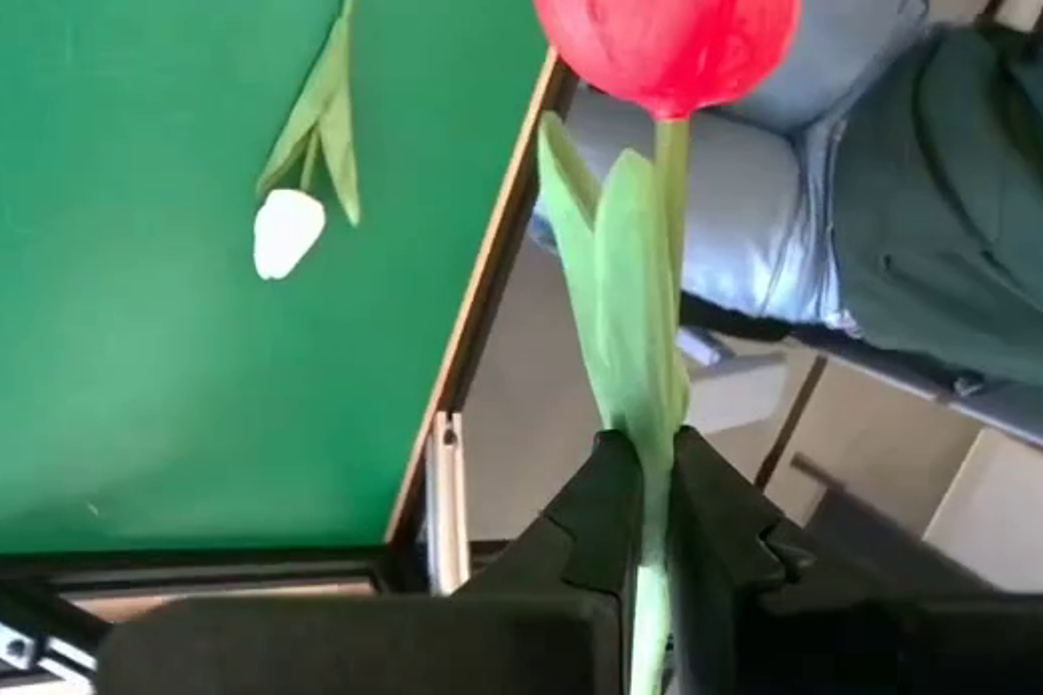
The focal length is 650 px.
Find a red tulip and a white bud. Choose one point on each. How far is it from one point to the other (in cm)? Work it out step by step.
Red tulip: pixel (672, 42), depth ≈ 9.6 cm
White bud: pixel (290, 214), depth ≈ 32.6 cm
Difference in the image plane ≈ 16.3 cm
Depth difference = 32.6 - 9.6 = 23.0 cm
Distance = sqrt(difference in the image plane^2 + depth difference^2) = sqrt(16.3^2 + 23.0^2) = 28.2 cm
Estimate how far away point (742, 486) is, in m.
0.083
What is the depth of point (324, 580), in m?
0.434
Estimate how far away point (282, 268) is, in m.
0.333
